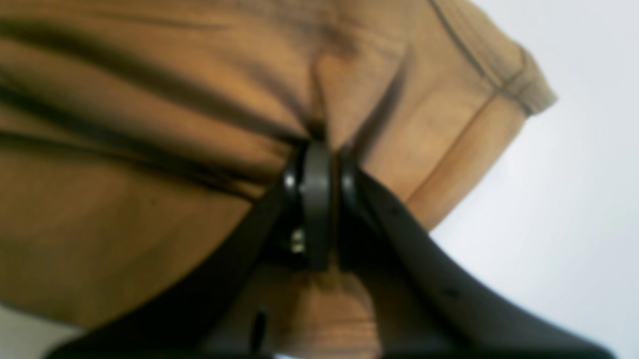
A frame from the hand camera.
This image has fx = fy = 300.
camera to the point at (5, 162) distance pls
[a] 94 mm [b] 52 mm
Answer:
a
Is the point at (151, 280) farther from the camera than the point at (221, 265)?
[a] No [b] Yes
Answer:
b
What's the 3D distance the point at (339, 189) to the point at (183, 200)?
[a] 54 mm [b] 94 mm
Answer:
a
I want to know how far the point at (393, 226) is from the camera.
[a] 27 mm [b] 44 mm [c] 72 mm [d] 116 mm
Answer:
c
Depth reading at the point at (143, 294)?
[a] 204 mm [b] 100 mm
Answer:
b
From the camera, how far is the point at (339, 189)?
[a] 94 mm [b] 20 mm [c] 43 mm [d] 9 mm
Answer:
a
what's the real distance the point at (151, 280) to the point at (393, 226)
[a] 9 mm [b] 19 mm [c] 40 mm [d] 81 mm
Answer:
d
